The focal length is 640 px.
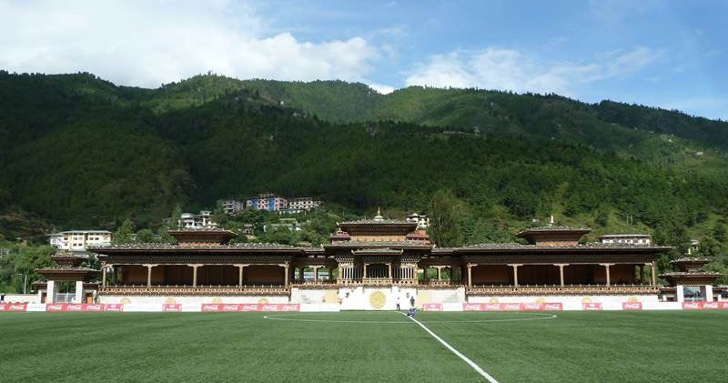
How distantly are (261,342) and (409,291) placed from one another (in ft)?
121

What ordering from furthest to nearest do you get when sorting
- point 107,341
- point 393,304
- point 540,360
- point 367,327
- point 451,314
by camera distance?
point 393,304
point 451,314
point 367,327
point 107,341
point 540,360

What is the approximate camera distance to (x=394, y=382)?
14.6m

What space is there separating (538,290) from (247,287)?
1130 inches

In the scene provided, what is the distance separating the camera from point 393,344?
2294 centimetres

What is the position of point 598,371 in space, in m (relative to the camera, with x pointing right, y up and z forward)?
(6.02, -4.63, 16.31)

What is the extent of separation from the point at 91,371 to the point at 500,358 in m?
11.2

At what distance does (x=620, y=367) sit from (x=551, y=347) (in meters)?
4.89

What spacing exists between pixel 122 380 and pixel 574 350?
13974 mm

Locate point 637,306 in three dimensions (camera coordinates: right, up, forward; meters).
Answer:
(22.91, -9.61, 53.22)

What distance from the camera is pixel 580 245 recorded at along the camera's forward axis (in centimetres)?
6538

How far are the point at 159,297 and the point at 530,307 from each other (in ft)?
118

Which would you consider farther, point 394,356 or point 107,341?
point 107,341

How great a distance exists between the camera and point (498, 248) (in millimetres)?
63844

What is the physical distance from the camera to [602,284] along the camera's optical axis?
6750 cm

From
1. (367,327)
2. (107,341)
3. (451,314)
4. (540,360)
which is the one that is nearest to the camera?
(540,360)

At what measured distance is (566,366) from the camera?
1727 centimetres

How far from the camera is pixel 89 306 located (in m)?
52.3

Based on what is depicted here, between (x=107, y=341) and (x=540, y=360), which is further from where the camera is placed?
(x=107, y=341)

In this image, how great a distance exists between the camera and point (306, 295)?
204 ft

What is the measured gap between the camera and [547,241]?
67625mm

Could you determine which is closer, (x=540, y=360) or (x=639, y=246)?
(x=540, y=360)

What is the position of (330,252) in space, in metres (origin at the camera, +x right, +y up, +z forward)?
(-3.38, -6.21, 64.69)
